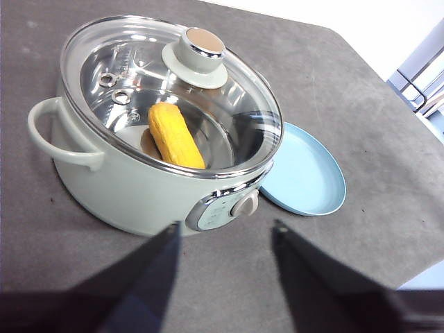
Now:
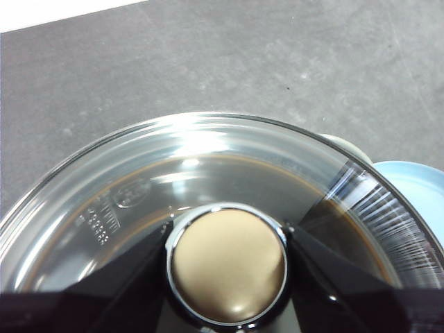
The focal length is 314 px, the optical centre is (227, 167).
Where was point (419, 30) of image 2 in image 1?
[328, 76]
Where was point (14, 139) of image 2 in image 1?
[47, 30]
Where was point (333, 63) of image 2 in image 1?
[269, 72]
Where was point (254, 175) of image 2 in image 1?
hidden
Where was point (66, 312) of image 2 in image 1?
on the gripper
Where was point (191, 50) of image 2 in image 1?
hidden
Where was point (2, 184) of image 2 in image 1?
[34, 49]
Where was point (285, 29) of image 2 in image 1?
[245, 43]
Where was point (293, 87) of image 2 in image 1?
hidden
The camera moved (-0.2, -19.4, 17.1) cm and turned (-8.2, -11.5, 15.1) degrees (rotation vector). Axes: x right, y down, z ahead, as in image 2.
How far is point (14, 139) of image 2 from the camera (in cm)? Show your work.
In image 1: (47, 30)
Lens distortion: small
With the camera's turn undone = (47, 30) rotated by (8.2, 11.5, -15.1) degrees = (82, 34)
Shift in y = 34 - 139 = -105 px
Pixels from centre = 34 - 167 = -133 px
Depth = (focal length * move down - pixels from centre * move ahead) / shift = (314 * (-19.4) - (-133) * 17.1) / (-105) = (-6091.6 - (-2274.3)) / (-105) = -3817.3 / (-105) = 36.4 cm
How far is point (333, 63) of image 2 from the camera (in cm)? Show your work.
In image 1: (269, 72)
Lens distortion: small
With the camera's turn undone = (269, 72) rotated by (8.2, 11.5, -15.1) degrees = (304, -2)
Shift in y = -2 - 63 = -65 px
Pixels from centre = -2 - 167 = -169 px
Depth = (focal length * move down - pixels from centre * move ahead) / shift = (314 * (-19.4) - (-169) * 17.1) / (-65) = (-6091.6 - (-2889.9)) / (-65) = -3201.7 / (-65) = 49.3 cm
